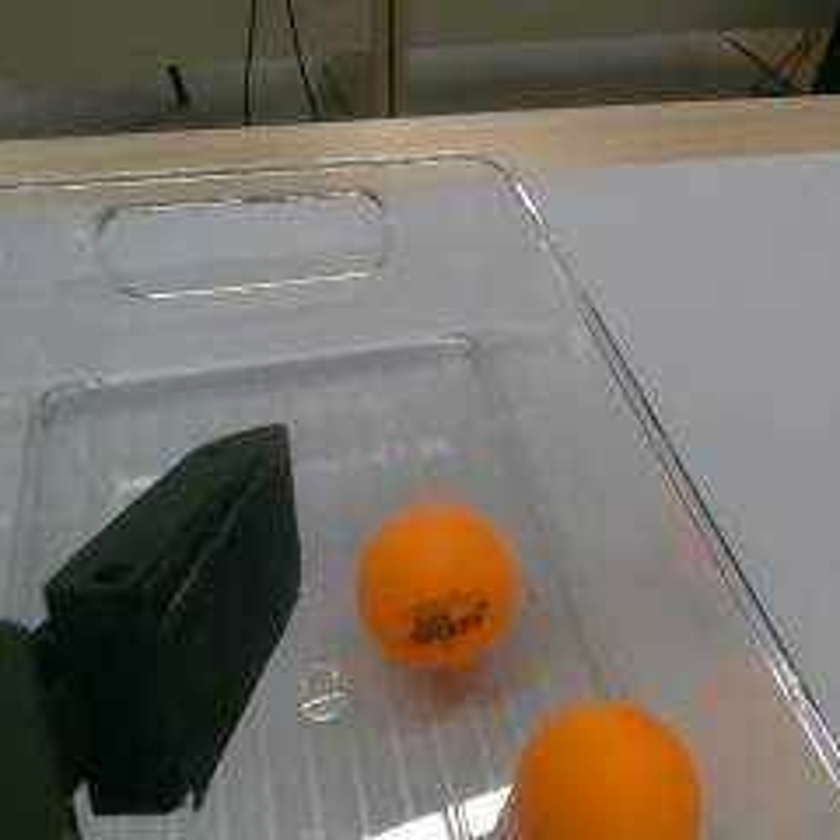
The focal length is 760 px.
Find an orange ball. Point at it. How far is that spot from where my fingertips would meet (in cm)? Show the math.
Where the fingertips would meet: at (573, 470), depth ≈ 11.4 cm
Orange ball: at (439, 579), depth ≈ 17.9 cm
Forward = object depth − fingertip depth = 17.9 − 11.4 = 6.5 cm
Right of the fingertips ≈ -2.6 cm
Down from the fingertips ≈ 3.0 cm
Distance = √(forward² + right² + down²) = √(6.5² + (-2.6)² + 3.0²) = 7.6 cm
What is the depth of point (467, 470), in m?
0.251
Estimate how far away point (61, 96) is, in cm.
150.1
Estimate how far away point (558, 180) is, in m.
0.372
